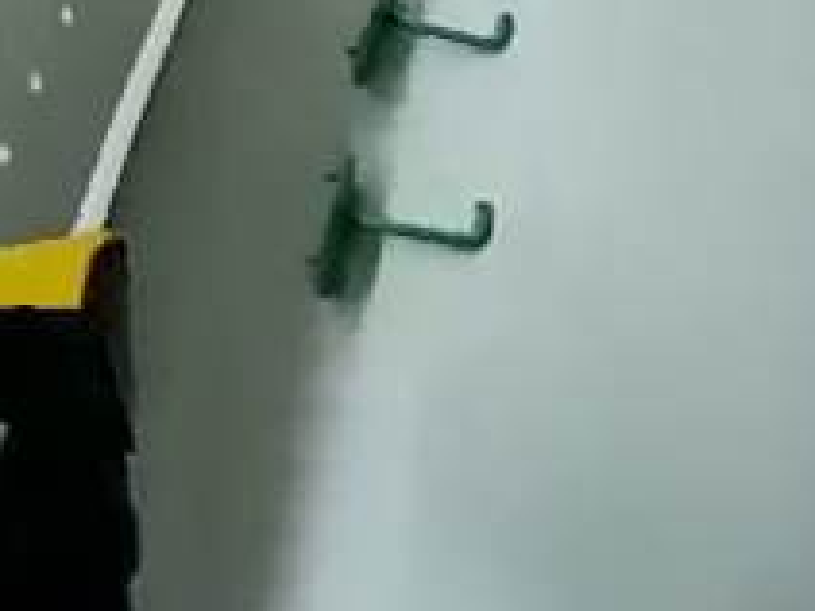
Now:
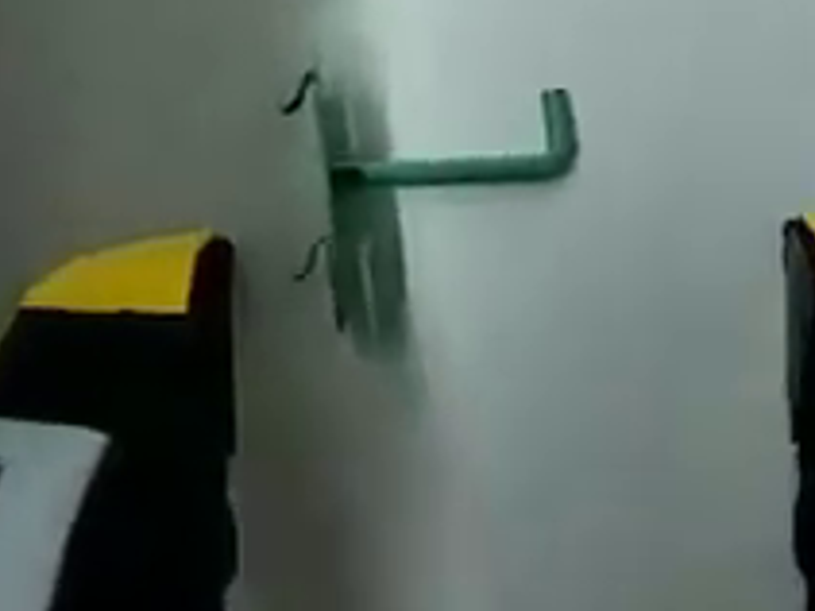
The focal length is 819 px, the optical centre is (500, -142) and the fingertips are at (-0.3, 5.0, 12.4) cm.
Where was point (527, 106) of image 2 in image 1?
[466, 205]
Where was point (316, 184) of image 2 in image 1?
[332, 223]
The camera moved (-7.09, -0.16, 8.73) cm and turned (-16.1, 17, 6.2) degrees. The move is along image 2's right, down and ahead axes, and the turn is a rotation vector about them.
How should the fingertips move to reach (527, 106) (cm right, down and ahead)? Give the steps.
Match in image 1: (466, 205)
Lens distortion: large, but it has little effect on this depth
Corrected for the turn = (466, 205) rotated by (16.1, -17, -6.2) degrees = (249, -19)
Parallax in x = 249 − 527 = -278 px
Pixels from centre = 249 − 500 = -251 px
Depth = (focal length × move right − pixels from centre × move ahead) ÷ parallax = (819 × (-7.09) − (-251) × 8.73) ÷ (-278) = (-5806.71 − (-2191.23)) ÷ (-278) = -3615.48 ÷ (-278) = 13.0 cm
Right of the camera ≈ 0.4 cm
Down from the camera ≈ 4.1 cm
From the fingertips = (right, down, depth) − fingertips = (0.4, 4.1, 13.0) − (-0.3, 5.0, 12.4) = (0.7, -0.9, 0.6) cm
Would closing now pinch that exact spot? maybe
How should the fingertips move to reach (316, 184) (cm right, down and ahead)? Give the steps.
Match in image 1: (332, 223)
Lens distortion: large, but it has little effect on this depth
Corrected for the turn = (332, 223) rotated by (16.1, -17, -6.2) degrees = (112, 22)
Parallax in x = 112 − 316 = -204 px
Pixels from centre = 112 − 500 = -388 px
Depth = (focal length × move right − pixels from centre × move ahead) ÷ parallax = (819 × (-7.09) − (-388) × 8.73) ÷ (-204) = (-5806.71 − (-3387.24)) ÷ (-204) = -2419.47 ÷ (-204) = 11.9 cm
Right of the camera ≈ -2.9 cm
Down from the camera ≈ 5.1 cm
From the fingertips = (right, down, depth) − fingertips = (-2.9, 5.1, 11.9) − (-0.3, 5.0, 12.4) = (-2.6, 0.1, -0.5) cm
Would closing now pinch that exact spot? maybe
